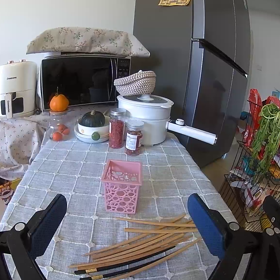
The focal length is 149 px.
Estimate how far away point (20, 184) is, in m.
0.353
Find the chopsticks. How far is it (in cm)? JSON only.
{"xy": [140, 244], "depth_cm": 25.2}
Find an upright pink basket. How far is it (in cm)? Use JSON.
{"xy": [122, 187], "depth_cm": 28.1}
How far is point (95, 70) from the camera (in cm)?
61.5
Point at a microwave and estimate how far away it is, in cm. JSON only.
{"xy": [84, 81], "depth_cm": 62.0}
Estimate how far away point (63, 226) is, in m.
0.270
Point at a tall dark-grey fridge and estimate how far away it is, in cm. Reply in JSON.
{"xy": [188, 68], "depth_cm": 58.6}
